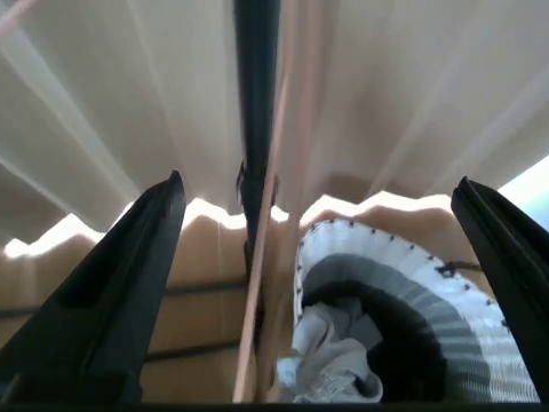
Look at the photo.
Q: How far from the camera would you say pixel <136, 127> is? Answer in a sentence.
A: The depth of pixel <136, 127> is 69.1 centimetres.
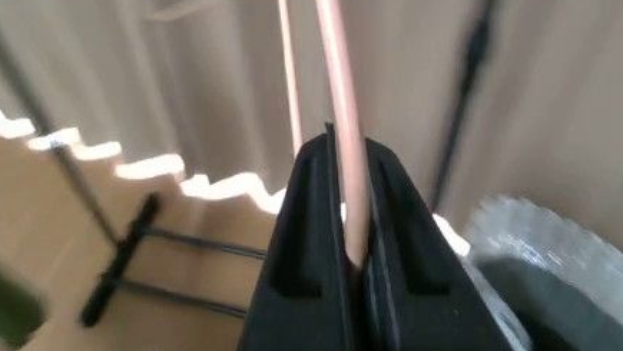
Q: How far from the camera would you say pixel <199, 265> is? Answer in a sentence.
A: The depth of pixel <199, 265> is 118.2 centimetres.
